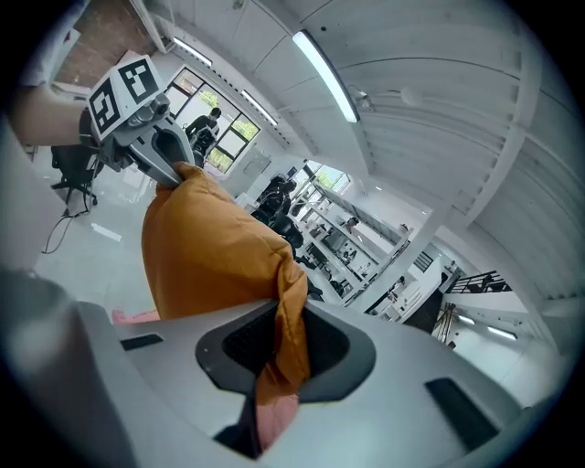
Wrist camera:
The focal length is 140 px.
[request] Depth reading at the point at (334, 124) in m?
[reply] 2.21m
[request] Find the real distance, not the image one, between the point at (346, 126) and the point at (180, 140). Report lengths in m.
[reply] 2.78m
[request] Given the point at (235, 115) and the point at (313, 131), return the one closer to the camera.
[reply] the point at (313, 131)
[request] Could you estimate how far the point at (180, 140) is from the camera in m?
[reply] 0.16m
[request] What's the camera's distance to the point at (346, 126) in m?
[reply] 2.01m
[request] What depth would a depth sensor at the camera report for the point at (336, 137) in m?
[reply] 2.53m
